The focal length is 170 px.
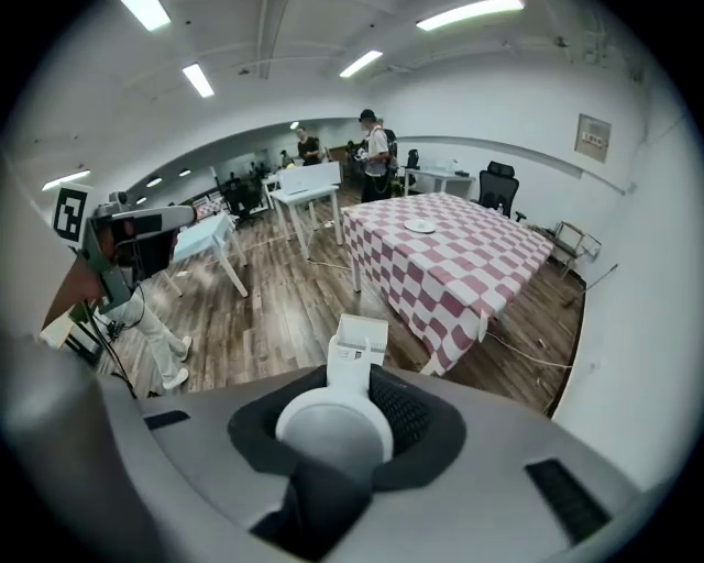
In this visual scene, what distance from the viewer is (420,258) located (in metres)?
0.561

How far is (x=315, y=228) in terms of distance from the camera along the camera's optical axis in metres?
2.594

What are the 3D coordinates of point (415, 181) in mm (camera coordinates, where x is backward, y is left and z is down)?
(-3497, -1568, -2545)

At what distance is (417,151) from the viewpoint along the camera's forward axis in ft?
9.689

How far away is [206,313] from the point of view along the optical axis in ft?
4.756

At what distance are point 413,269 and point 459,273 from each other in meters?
0.162

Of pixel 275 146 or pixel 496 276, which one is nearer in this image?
pixel 496 276

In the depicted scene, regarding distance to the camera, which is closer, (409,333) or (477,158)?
(409,333)

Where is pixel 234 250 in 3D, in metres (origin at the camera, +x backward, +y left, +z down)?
(-2.456, 1.963, -0.620)

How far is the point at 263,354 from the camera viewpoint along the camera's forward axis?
1.111m

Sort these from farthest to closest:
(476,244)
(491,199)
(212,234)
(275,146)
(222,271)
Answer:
(275,146), (222,271), (491,199), (212,234), (476,244)

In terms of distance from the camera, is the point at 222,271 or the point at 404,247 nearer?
the point at 404,247

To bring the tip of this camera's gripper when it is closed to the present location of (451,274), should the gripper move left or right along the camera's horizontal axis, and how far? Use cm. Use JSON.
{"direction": "right", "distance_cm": 33.3}

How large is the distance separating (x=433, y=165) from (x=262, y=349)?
4069mm

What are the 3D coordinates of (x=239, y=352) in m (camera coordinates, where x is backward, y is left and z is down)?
(-1.123, 0.882, 0.522)

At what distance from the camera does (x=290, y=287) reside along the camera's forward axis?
1635mm

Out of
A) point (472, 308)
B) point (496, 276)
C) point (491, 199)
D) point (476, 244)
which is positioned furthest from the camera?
point (491, 199)

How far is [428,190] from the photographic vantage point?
136.68 inches

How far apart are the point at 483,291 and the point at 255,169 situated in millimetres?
6318

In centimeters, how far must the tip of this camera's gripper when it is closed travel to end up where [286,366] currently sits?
114.5

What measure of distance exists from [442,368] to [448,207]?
0.996 m

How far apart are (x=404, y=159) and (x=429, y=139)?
3.145ft

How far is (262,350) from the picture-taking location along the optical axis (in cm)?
113.8

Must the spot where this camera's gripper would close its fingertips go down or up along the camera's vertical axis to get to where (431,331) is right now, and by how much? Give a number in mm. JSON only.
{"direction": "down", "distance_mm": 123}

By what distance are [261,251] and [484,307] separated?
2.629 m

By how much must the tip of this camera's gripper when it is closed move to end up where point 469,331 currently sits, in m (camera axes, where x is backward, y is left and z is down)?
(-0.303, -0.347, 0.076)

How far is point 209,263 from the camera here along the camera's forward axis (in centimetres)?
225.8
